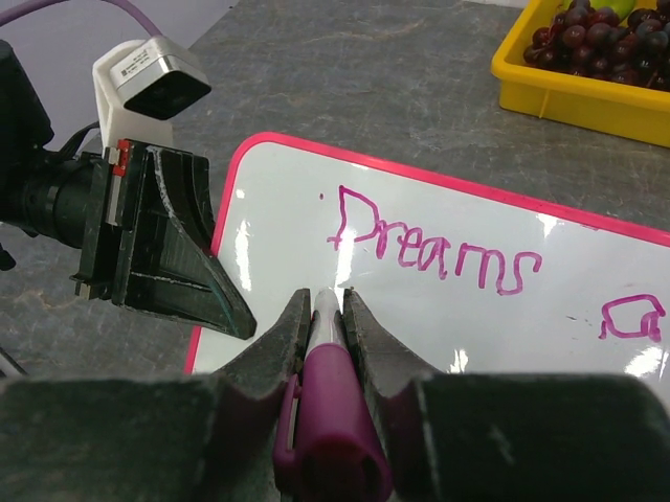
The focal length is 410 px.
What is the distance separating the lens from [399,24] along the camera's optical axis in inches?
23.03

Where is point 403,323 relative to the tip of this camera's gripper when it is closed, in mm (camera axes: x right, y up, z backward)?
(39, -19, -63)

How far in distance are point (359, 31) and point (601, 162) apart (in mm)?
379

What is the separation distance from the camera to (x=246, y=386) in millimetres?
71

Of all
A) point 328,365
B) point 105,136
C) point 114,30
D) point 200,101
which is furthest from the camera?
point 114,30

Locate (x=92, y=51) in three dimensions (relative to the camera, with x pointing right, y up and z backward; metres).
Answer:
(-0.362, 0.301, -0.609)

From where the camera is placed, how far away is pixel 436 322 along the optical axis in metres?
0.206

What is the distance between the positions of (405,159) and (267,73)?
269 millimetres

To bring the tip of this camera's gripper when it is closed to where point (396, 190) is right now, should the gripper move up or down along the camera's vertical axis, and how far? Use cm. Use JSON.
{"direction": "up", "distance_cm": 4.9}

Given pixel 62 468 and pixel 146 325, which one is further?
pixel 146 325

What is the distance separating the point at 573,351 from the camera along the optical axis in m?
0.184

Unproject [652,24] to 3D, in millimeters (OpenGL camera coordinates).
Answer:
(315, 224, -400)

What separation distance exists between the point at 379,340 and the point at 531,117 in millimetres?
443

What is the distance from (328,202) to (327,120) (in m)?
0.318

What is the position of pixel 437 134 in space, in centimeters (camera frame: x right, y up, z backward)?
(11.8, 13.3, -46.5)

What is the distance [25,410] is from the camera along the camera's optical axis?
1.30 inches

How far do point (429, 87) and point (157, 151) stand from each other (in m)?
0.381

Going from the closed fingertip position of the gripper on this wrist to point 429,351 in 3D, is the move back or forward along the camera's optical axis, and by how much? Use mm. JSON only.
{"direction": "forward", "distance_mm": 58}

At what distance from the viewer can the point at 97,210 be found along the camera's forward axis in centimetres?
23.1

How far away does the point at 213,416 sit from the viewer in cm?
3.7

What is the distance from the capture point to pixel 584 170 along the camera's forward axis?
0.403 m

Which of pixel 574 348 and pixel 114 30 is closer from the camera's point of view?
pixel 574 348

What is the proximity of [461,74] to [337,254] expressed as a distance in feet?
1.286

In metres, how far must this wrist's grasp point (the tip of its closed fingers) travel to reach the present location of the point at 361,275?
0.073

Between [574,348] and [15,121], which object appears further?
[15,121]

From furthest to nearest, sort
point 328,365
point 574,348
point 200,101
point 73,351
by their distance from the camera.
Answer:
point 200,101 > point 73,351 > point 574,348 > point 328,365

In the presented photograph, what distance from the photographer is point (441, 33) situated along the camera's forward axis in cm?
55.5
